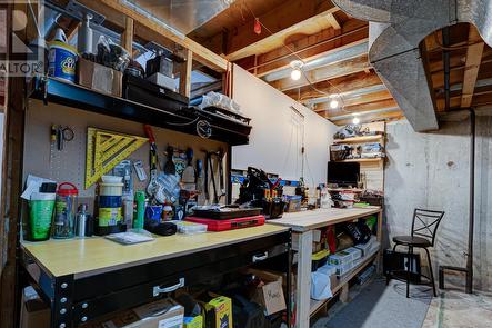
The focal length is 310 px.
the green plastic container @ (41, 215) - width - 9 cm.
the plastic jug physical width - 8 cm.
closest to lens, the plastic jug or the toolbox @ (229, 222) - The plastic jug.
spatial distance the toolbox @ (229, 222) to the plastic jug @ (64, 210) - 69 cm.
the green plastic container @ (41, 215) depth from viewpoint - 116 cm.
